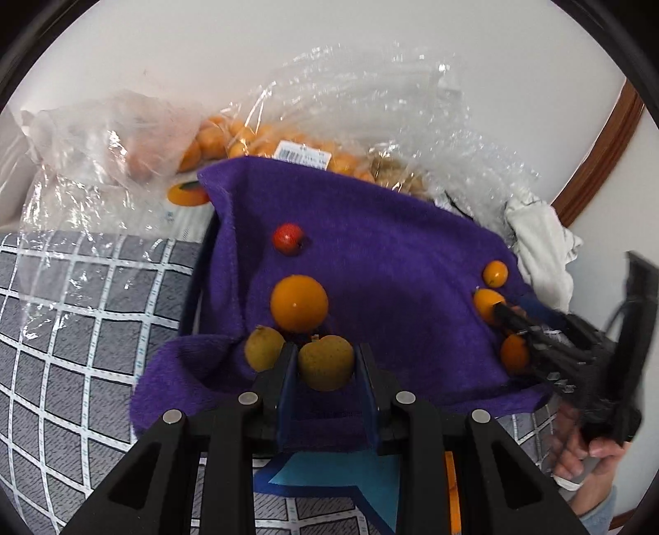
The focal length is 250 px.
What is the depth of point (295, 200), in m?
0.209
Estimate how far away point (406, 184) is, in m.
0.262
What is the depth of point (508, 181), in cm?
31.4
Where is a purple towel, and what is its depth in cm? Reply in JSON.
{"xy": [399, 266], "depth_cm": 21.9}
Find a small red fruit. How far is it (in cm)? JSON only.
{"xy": [287, 238], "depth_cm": 17.2}
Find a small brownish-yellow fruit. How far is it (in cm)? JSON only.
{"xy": [264, 344], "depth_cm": 12.5}
